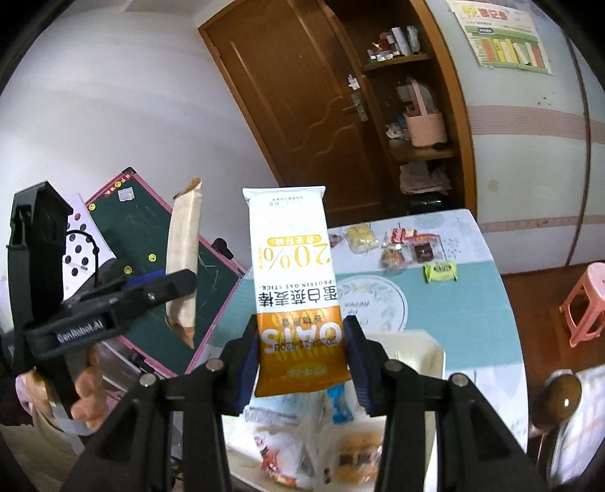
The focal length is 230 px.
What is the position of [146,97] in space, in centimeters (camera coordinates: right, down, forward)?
(-80.7, -84.3, 75.9)

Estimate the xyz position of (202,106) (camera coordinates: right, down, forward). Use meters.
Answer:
(-0.622, -0.950, 1.090)

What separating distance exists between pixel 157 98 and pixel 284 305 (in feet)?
4.48

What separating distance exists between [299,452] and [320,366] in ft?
0.76

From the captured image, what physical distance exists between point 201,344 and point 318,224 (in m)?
0.77

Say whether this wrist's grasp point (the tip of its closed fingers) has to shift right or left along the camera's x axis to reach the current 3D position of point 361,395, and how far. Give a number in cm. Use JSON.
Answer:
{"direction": "right", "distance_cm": 2.0}

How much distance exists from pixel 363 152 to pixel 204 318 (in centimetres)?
135.3

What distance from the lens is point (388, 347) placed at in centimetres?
29.2

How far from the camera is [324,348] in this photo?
0.10 m

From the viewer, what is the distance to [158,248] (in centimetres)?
72.1

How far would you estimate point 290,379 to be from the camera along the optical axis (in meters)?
0.10

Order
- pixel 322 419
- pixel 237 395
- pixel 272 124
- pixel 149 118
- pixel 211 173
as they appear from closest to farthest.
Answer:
pixel 237 395
pixel 322 419
pixel 149 118
pixel 211 173
pixel 272 124

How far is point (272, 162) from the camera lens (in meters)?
1.65

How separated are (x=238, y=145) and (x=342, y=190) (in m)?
0.81

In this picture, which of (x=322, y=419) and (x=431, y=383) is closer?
(x=431, y=383)

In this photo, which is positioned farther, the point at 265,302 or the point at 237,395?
the point at 265,302

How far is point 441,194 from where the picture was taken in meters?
1.03

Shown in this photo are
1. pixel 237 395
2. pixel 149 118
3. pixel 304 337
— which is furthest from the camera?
pixel 149 118

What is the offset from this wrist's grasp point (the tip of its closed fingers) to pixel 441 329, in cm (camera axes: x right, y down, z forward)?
(22.7, 7.7, 19.1)

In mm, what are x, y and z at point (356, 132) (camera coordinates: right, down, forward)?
(342, -830, 1310)

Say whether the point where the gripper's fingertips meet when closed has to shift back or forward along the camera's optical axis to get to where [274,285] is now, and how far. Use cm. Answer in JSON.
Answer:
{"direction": "back", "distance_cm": 2.1}

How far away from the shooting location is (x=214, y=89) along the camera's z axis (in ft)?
3.81

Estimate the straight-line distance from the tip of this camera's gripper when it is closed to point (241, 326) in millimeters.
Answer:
440

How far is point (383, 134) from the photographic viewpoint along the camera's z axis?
48.62 inches

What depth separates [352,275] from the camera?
20.02 inches

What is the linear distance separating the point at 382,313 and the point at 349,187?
1.38 meters

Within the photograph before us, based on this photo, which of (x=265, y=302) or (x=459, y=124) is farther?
(x=459, y=124)
